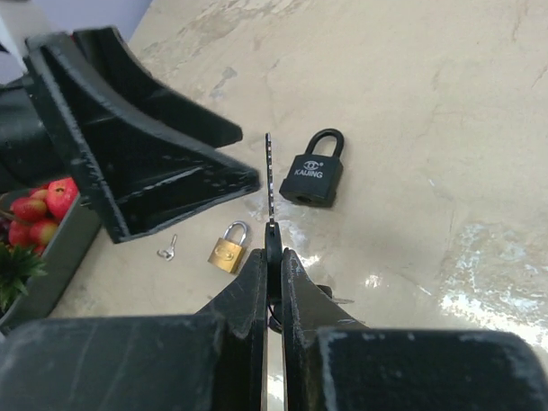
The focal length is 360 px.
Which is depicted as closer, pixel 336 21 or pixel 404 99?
pixel 404 99

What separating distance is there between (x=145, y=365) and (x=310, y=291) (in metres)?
0.068

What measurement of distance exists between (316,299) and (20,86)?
0.667ft

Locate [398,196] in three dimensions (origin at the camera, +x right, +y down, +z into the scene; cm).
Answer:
(11.7, -0.8, 33.2)

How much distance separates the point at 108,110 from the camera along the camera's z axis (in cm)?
16.0

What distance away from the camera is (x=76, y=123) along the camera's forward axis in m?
0.157

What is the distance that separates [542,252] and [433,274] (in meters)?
0.079

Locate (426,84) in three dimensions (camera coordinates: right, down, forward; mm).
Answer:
(157, -125, 365)

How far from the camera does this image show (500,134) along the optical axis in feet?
1.012

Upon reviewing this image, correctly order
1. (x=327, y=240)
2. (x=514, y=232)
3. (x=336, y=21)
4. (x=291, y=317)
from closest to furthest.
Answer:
(x=291, y=317) < (x=514, y=232) < (x=327, y=240) < (x=336, y=21)

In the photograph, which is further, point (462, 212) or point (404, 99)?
point (404, 99)

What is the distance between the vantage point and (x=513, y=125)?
0.306 metres

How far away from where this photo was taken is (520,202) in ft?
0.916

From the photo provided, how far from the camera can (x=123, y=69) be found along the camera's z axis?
0.248m

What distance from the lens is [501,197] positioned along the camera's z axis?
287 mm

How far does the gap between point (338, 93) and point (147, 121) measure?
0.295 m

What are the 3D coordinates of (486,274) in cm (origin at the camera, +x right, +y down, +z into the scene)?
(16.6, 5.4, 27.1)

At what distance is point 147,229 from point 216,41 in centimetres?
49.4

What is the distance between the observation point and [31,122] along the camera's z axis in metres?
0.191

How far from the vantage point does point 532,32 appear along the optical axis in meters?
0.332

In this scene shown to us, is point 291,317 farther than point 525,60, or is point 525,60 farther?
point 525,60

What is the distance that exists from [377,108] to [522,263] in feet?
0.680

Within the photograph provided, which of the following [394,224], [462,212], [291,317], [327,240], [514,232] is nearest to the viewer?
[291,317]
